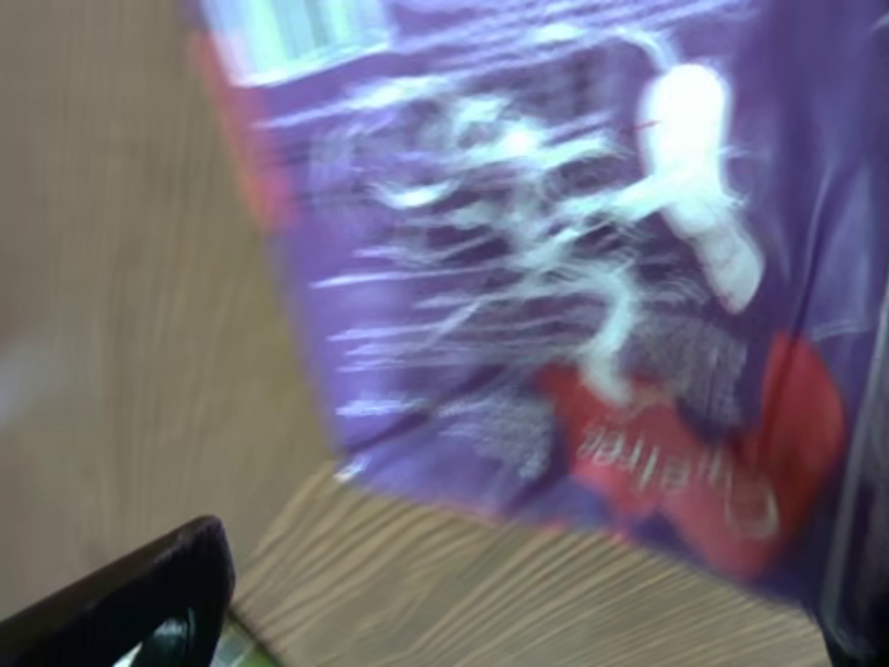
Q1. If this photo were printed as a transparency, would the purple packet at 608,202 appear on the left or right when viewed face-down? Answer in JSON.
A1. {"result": "left"}

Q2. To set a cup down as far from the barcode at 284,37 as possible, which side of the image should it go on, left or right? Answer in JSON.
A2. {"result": "right"}

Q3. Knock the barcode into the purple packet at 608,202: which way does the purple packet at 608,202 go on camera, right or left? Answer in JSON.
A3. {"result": "right"}

